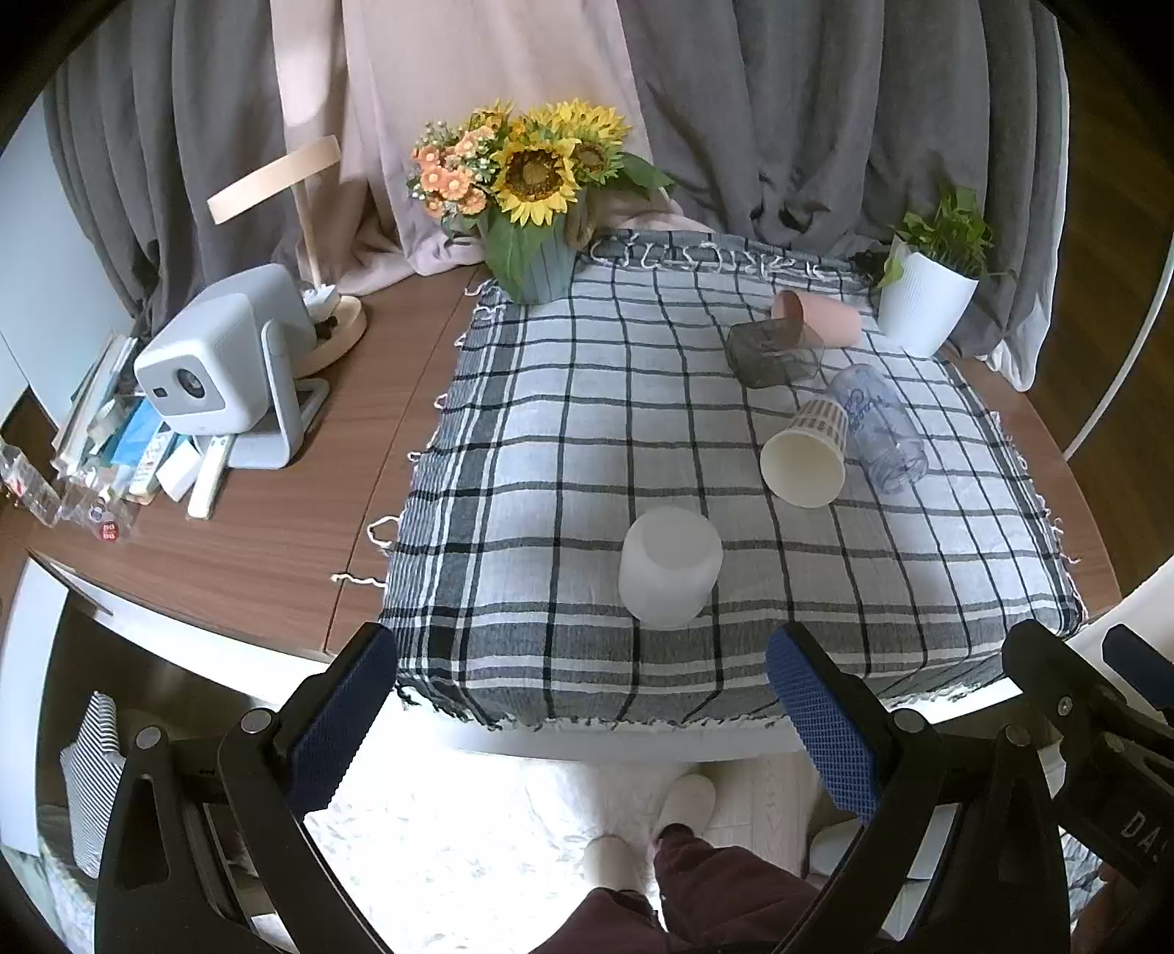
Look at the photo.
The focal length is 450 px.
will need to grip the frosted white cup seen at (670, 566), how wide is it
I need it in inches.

2.5 in

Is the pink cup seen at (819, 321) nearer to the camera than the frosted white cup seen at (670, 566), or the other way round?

the frosted white cup

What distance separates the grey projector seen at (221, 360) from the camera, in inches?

11.1 in

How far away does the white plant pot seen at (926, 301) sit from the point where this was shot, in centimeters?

43.0 cm

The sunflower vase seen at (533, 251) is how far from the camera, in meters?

0.401 m

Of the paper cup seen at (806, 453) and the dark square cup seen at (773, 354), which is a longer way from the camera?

the dark square cup

